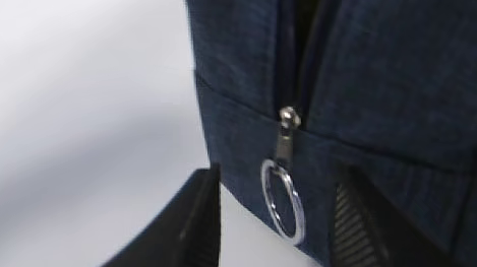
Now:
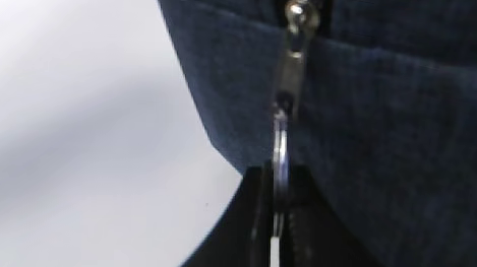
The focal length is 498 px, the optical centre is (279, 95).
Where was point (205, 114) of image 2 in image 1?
[215, 154]
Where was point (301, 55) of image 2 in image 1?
[288, 138]
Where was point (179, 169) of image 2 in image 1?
hidden
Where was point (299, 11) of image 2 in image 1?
[289, 116]
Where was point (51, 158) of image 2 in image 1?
[83, 171]
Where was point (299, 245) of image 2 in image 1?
on the gripper
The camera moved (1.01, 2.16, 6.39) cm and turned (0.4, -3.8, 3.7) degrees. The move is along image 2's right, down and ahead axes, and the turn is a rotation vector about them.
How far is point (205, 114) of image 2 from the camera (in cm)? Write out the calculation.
Same point in image 1: (215, 154)
Lens distortion: small
Without the rotation = (215, 154) rotated by (-0.4, 3.8, -3.7) degrees = (252, 160)
Shift in x = 252 - 205 = 47 px
Pixels from centre = 252 - 279 = -27 px
Depth = (focal length * move right - pixels from centre * move ahead) / shift = (498 * 1.01 - (-27) * 6.39) / 47 = (502.98 - (-172.53)) / 47 = 675.51 / 47 = 14.4 cm
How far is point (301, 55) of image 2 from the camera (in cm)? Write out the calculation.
Same point in image 1: (288, 138)
Lens distortion: small
Without the rotation = (288, 138) rotated by (-0.4, 3.8, -3.7) degrees = (324, 140)
Shift in y = 140 - 55 = 85 px
Pixels from centre = 140 - 95 = 45 px
Depth = (focal length * move down - pixels from centre * move ahead) / shift = (498 * 2.16 - 45 * 6.39) / 85 = (1075.68 - 287.55) / 85 = 788.13 / 85 = 9.3 cm
